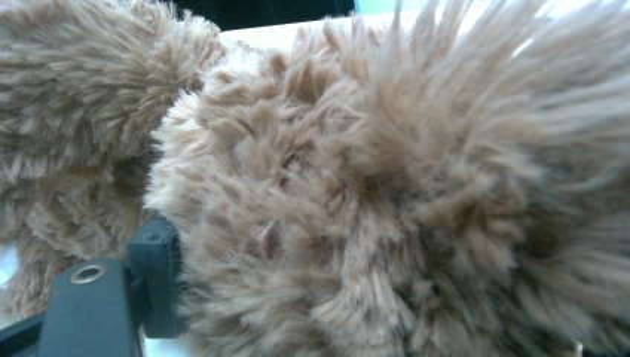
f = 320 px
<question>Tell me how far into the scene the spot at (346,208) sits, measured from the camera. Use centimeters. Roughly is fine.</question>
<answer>6 centimeters.</answer>
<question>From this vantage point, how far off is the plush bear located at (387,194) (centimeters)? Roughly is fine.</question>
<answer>6 centimeters.</answer>
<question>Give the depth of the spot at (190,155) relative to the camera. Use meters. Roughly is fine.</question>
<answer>0.08 meters.</answer>
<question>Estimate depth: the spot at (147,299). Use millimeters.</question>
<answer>75 millimeters.</answer>
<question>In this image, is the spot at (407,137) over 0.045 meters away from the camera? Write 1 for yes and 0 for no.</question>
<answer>1</answer>
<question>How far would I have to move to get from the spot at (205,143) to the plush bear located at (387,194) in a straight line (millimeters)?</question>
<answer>43 millimeters.</answer>
